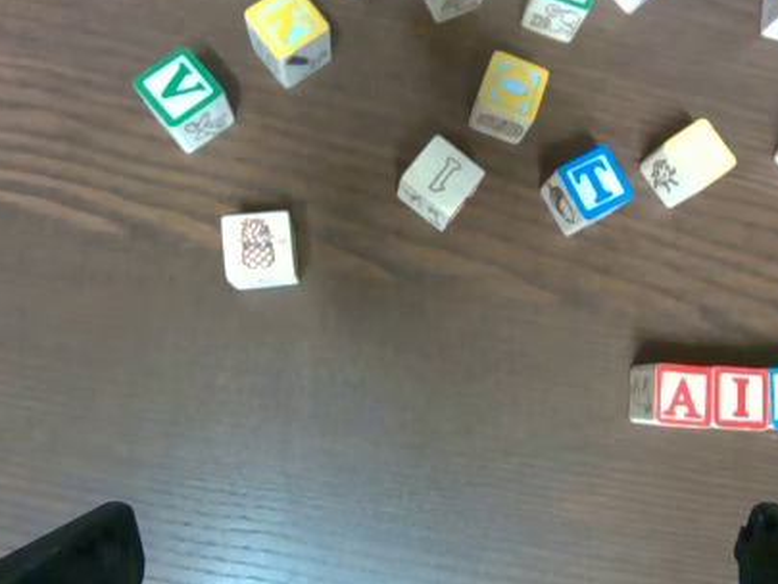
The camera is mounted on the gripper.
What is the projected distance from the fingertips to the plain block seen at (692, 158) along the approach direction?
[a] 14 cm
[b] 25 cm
b
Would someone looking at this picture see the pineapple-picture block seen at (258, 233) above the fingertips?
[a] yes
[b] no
a
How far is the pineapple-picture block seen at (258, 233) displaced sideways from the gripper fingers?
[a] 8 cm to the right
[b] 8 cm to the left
b
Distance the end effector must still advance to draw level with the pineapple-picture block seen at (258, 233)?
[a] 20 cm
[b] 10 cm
a
